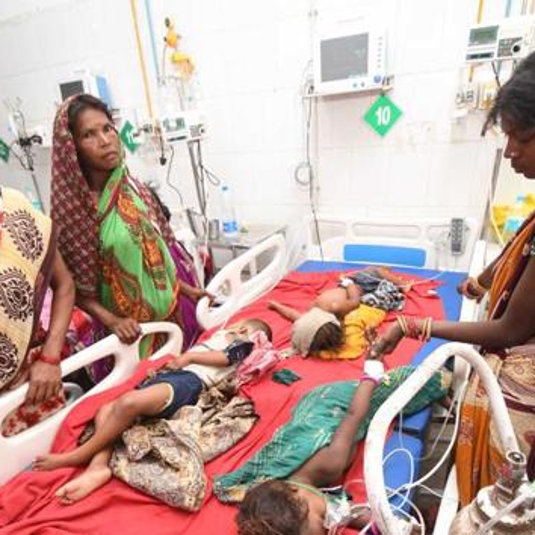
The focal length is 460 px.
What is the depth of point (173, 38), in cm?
250.6
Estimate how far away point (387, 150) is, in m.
2.260
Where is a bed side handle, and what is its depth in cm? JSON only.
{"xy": [41, 436], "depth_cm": 125.9}
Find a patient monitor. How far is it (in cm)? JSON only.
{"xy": [349, 56], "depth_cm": 204.6}
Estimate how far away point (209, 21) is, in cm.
243.6
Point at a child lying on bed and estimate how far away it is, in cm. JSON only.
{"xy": [154, 404], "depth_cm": 129.7}
